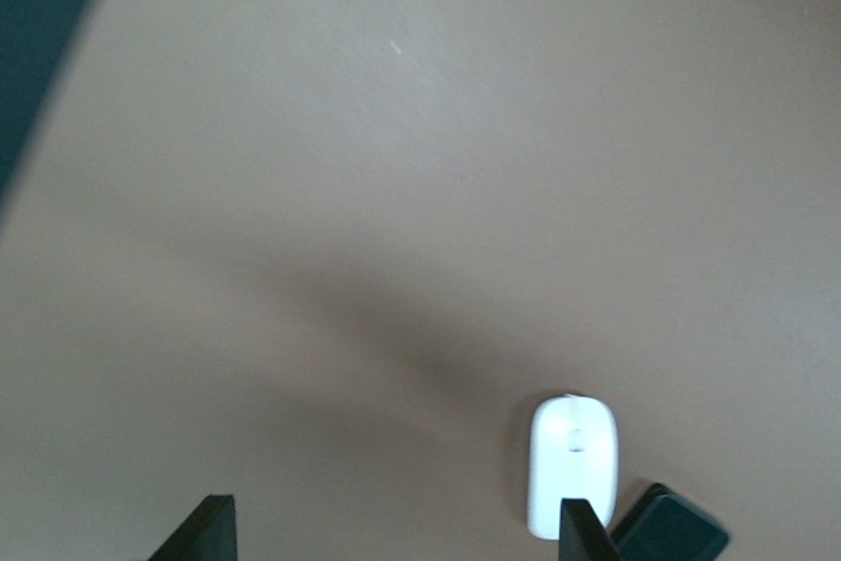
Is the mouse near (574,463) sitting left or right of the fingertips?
It's right for the mouse near (574,463).

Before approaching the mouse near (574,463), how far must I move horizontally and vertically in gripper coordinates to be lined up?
The sideways and vertical offset from the gripper's axis to the mouse near (574,463) is 10.7 centimetres to the right and 6.8 centimetres down.

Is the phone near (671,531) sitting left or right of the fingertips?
It's right for the phone near (671,531).

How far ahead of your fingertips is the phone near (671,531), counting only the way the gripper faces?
Close to 23.0 centimetres.

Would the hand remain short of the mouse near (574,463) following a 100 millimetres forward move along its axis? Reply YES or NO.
YES

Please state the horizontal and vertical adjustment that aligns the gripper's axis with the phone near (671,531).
It's 18.7 centimetres to the right and 12.9 centimetres down in the gripper's frame.

